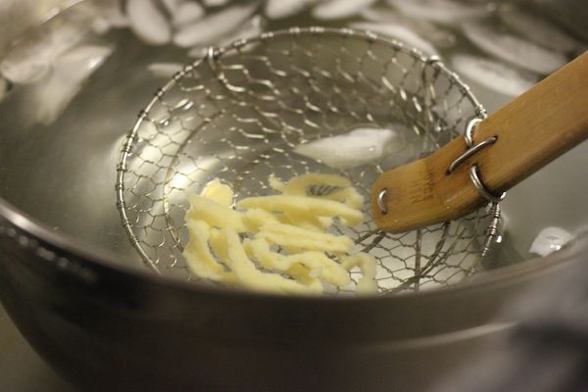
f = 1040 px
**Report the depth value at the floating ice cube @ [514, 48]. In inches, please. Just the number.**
19.3

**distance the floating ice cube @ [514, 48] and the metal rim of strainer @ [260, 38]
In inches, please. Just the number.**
4.7

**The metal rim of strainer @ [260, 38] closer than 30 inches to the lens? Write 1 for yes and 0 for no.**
1

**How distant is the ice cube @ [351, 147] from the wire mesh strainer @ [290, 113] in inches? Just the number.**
1.4

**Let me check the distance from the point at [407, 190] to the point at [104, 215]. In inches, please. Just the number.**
4.9

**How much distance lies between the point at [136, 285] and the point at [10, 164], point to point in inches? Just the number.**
5.8

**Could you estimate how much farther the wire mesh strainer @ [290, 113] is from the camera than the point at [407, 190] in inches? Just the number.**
2.8

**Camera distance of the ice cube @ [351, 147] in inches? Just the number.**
18.2

